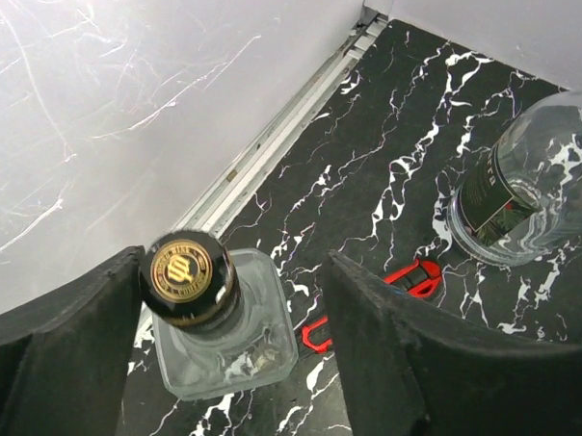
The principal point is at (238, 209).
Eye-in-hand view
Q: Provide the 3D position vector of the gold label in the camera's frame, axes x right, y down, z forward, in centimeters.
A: -1.6, 1.5, 12.0
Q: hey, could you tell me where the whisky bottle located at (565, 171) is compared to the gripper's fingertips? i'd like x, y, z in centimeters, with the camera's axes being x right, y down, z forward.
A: 21.7, -4.2, 12.1
